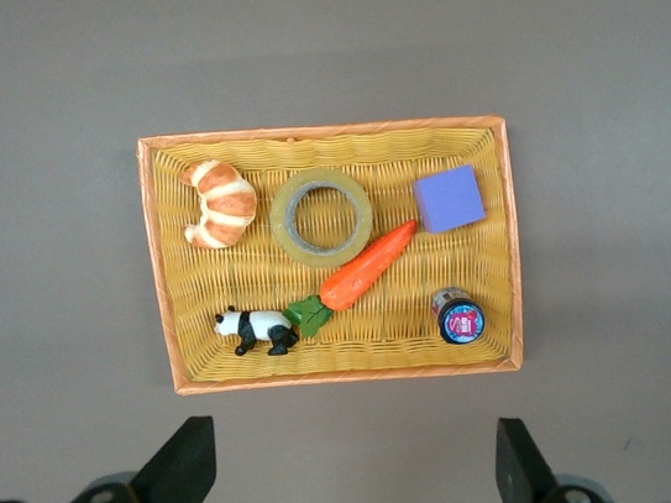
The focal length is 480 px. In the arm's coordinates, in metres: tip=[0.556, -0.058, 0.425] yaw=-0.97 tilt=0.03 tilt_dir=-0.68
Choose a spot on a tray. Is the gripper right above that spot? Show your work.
Tray: at (386, 338)
Spot straight below the gripper: (366, 292)
Gap right in the image ≈ 0.022 m
Gap up in the image ≈ -0.061 m
Image right, in the arm's axes = (cos(yaw), sin(yaw)) = (cos(-0.97), sin(-0.97)) = (0.565, -0.825)
Image up, in the arm's axes = (-sin(yaw), cos(yaw)) = (0.825, 0.565)
Move = gap right × image right + gap up × image up = 0.022 × (0.565, -0.825) + (-0.061) × (0.825, 0.565) = (-0.038, -0.053) m
Goal = tip + move = (0.556, -0.058) + (-0.038, -0.053) = (0.518, -0.111) m
Distance to move = √((-0.038)² + (-0.053)²) = 0.065 m
Lined up (within 0.02 m)? 0.065 ≥ 0.02, so no
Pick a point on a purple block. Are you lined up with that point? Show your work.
Purple block: at (446, 195)
Spot straight below the gripper: (366, 292)
Gap right in the image ≈ 0.089 m
Gap up in the image ≈ 0.107 m
Image right, in the arm's axes = (cos(yaw), sin(yaw)) = (cos(-0.97), sin(-0.97)) = (0.565, -0.825)
Image up, in the arm's axes = (-sin(yaw), cos(yaw)) = (0.825, 0.565)
Move = gap right × image right + gap up × image up = 0.089 × (0.565, -0.825) + 0.107 × (0.825, 0.565) = (0.139, -0.013) m
Goal = tip + move = (0.556, -0.058) + (0.139, -0.013) = (0.695, -0.071) m
Distance to move = √(0.139² + (-0.013)²) = 0.140 m
Lined up (within 0.02 m)? 0.140 ≥ 0.02, so no
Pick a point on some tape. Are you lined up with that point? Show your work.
Tape: at (312, 179)
Spot straight below the gripper: (366, 292)
Gap right in the image ≈ -0.056 m
Gap up in the image ≈ 0.129 m
Image right, in the arm's axes = (cos(yaw), sin(yaw)) = (cos(-0.97), sin(-0.97)) = (0.565, -0.825)
Image up, in the arm's axes = (-sin(yaw), cos(yaw)) = (0.825, 0.565)
Move = gap right × image right + gap up × image up = -0.056 × (0.565, -0.825) + 0.129 × (0.825, 0.565) = (0.075, 0.119) m
Goal = tip + move = (0.556, -0.058) + (0.075, 0.119) = (0.631, 0.061) m
Distance to move = √(0.075² + 0.119²) = 0.141 m
Lined up (within 0.02 m)? 0.141 ≥ 0.02, so no
